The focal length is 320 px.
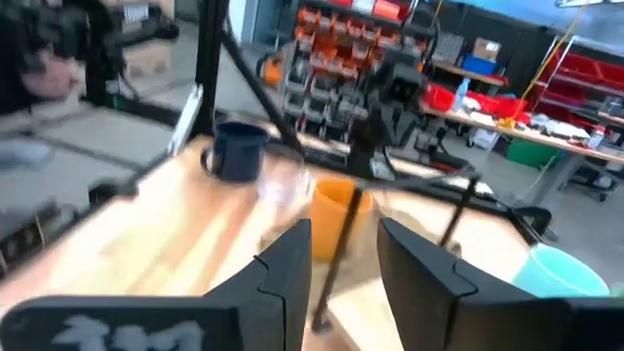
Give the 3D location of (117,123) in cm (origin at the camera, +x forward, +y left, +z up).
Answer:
(251.2, 157.0, 43.3)

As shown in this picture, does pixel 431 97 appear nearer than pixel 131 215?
No

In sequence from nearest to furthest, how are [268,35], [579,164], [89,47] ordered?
1. [89,47]
2. [579,164]
3. [268,35]

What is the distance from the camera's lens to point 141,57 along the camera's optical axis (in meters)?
3.484

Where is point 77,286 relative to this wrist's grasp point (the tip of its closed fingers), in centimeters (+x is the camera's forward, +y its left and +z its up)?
(20.9, 25.1, -9.2)

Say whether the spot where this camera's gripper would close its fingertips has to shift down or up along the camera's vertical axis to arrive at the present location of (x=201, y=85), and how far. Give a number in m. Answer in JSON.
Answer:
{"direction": "up", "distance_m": 0.207}

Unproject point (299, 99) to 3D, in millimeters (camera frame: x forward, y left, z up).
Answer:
(2232, 97, 547)

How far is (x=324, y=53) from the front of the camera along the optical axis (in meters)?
2.155

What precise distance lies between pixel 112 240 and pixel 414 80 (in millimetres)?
471

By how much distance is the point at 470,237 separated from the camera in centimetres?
59.4

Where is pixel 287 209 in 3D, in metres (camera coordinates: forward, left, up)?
(0.513, 0.043, -0.051)

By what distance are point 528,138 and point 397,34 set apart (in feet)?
3.780

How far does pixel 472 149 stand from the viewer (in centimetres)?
398.6

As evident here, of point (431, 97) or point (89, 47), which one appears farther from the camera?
point (431, 97)

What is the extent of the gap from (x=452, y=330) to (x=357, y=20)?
87.17 inches

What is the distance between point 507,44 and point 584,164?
1.623 meters

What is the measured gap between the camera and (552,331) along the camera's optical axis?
0.037 meters

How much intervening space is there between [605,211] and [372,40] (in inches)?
128.26

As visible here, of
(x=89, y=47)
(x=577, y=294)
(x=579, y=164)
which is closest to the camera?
(x=577, y=294)

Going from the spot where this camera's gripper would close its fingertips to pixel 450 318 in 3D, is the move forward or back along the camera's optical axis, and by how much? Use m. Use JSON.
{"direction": "back", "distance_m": 0.050}

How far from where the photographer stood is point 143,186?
0.488m

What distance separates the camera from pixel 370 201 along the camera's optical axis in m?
0.422

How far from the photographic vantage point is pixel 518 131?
7.068 ft

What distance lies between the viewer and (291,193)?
1.832ft

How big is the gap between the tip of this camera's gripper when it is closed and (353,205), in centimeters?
16.3

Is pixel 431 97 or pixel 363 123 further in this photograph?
pixel 431 97

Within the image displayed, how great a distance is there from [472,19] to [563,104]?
1.450 m
